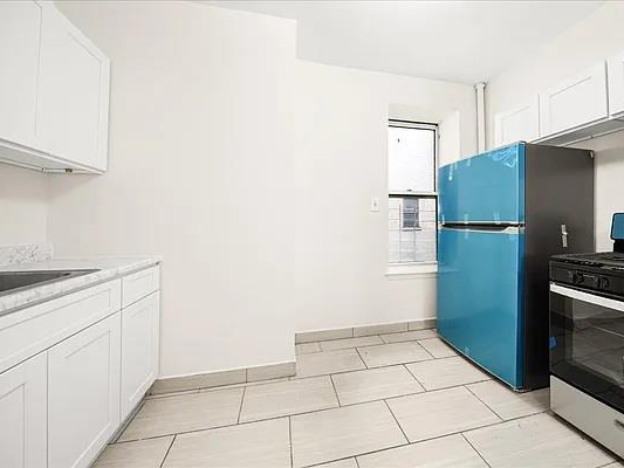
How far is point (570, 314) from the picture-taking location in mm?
1403

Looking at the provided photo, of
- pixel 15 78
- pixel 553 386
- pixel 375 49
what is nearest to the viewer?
pixel 15 78

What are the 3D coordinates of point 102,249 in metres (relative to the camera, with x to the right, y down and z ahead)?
(-1.30, 0.10, 1.83)

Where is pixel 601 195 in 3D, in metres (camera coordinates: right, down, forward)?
(2.00, -0.26, 1.82)

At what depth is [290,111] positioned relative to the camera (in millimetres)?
2040

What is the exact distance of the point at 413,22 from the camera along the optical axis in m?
2.13

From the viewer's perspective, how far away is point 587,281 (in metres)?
1.29

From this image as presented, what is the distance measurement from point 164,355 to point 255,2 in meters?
2.46

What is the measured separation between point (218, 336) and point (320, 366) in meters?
0.81

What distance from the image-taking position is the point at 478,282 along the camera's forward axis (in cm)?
206

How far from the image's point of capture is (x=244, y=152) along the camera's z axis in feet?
6.48

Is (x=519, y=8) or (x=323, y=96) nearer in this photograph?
(x=519, y=8)

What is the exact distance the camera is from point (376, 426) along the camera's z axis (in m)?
1.50

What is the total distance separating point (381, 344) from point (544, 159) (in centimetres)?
192

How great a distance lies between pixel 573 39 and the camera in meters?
2.05

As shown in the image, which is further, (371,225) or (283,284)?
(371,225)

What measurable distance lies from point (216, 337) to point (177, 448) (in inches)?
25.3

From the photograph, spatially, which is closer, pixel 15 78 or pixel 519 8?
pixel 15 78

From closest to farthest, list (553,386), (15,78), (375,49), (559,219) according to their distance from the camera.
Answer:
(15,78) → (553,386) → (559,219) → (375,49)

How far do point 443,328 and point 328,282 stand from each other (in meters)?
1.15

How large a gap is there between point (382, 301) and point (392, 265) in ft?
1.41

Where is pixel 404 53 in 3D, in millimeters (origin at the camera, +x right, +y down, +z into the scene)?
(844, -1637, 2499)

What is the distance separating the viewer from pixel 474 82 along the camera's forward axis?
2.94 meters
